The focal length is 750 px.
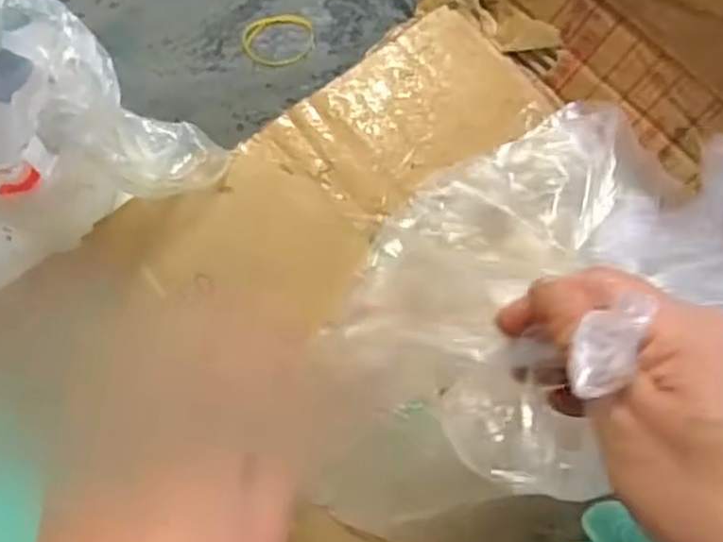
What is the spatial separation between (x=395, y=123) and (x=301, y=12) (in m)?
0.10

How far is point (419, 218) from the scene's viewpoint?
44.3cm

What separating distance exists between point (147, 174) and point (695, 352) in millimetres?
282

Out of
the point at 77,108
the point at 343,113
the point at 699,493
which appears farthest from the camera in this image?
the point at 343,113

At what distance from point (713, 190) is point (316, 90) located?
0.24m

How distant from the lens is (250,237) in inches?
17.20

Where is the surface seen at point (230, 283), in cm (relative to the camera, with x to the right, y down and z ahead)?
(-7.6, 0.7, 42.8)

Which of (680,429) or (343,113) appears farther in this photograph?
(343,113)

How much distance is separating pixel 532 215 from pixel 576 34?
116 mm

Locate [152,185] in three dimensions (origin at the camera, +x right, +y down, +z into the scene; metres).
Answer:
(-0.118, -0.049, 0.414)

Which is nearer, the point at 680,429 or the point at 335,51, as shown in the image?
the point at 680,429

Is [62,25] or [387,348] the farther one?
[387,348]

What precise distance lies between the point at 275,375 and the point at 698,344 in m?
0.23

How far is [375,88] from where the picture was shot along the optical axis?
0.47 metres

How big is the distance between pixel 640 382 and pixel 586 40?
0.854ft

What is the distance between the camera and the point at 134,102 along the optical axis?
1.542 feet

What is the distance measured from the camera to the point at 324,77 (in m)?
0.48

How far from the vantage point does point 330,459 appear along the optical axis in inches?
16.16

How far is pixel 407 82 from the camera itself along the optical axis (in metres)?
0.47

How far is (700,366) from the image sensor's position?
0.26 metres

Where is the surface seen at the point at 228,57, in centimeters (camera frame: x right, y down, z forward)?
(-8.7, -13.9, 47.9)

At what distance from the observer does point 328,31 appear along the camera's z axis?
0.49m

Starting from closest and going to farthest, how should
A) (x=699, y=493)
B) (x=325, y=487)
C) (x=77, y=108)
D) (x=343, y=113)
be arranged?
1. (x=699, y=493)
2. (x=77, y=108)
3. (x=325, y=487)
4. (x=343, y=113)
